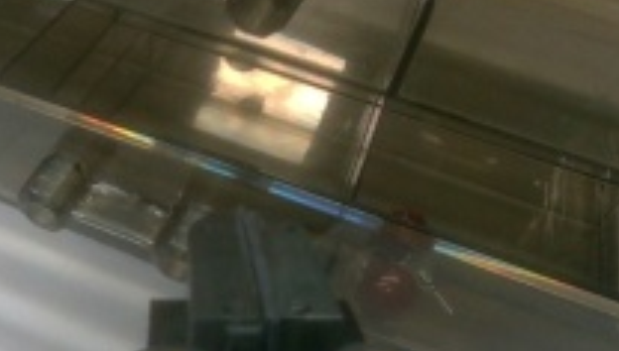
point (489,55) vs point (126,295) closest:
point (489,55)
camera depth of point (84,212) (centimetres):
10.4
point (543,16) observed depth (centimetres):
10.1
